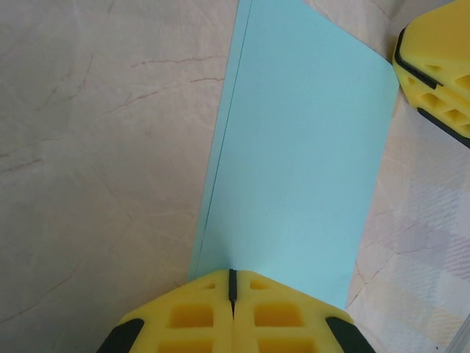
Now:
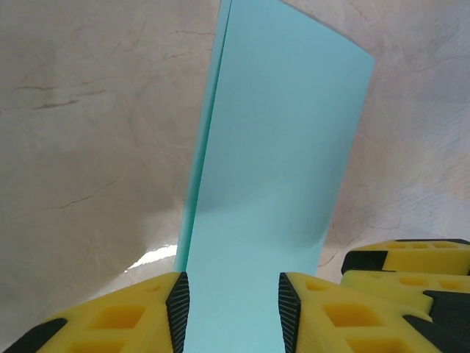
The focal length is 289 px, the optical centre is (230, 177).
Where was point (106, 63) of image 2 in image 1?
[37, 122]
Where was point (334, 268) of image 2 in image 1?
[358, 307]
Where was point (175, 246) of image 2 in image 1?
hidden
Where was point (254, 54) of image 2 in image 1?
[255, 80]
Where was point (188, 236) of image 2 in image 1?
hidden
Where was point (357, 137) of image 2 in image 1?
[381, 160]
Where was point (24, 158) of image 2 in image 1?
out of view
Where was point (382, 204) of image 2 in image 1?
[408, 226]
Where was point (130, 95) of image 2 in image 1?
[80, 161]
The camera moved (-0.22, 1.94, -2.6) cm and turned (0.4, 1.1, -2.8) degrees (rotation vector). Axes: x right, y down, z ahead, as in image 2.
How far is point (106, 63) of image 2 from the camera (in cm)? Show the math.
In image 1: (37, 122)
Lens distortion: small
With the camera's turn undone = (37, 122) rotated by (-0.4, -1.1, 2.8) degrees = (32, 114)
Shift in x = 32 - 106 = -74 px
Pixels from centre = 32 - 230 = -198 px
Depth = (focal length * move right - pixels from centre * move ahead) / shift = (289 * (-0.22) - (-198) * (-2.6)) / (-74) = (-63.58 - 514.8) / (-74) = -578.38 / (-74) = 7.8 cm
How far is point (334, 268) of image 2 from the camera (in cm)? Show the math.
In image 1: (358, 307)
Lens distortion: small
With the camera's turn undone = (358, 307) rotated by (-0.4, -1.1, 2.8) degrees = (345, 314)
Shift in y = 314 - 268 = 46 px
Pixels from centre = 314 - 177 = 137 px
Depth = (focal length * move down - pixels from centre * move ahead) / shift = (289 * 1.94 - 137 * (-2.6)) / 46 = (560.66 - (-356.2)) / 46 = 916.86 / 46 = 19.9 cm
